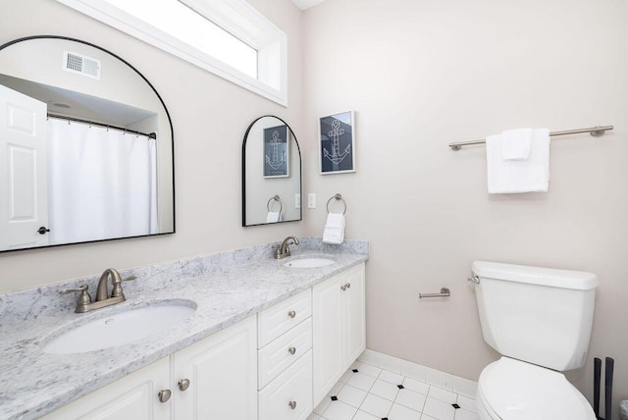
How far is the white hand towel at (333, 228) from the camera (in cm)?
193.6
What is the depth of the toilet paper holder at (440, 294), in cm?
164.5
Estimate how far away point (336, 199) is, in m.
2.006
